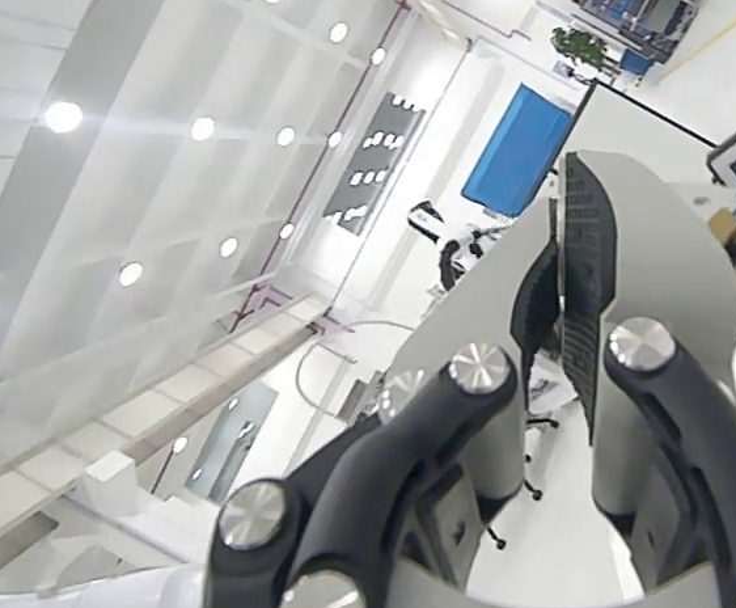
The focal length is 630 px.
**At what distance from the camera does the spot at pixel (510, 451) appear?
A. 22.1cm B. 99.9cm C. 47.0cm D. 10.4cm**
D.

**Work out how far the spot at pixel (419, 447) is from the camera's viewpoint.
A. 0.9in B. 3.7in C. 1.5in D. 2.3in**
B.

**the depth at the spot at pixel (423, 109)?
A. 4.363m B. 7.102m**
B.

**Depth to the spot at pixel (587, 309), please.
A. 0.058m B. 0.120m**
B.

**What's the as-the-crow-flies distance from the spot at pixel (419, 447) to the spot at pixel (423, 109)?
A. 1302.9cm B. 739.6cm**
B.

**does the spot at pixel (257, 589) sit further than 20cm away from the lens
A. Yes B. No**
B.

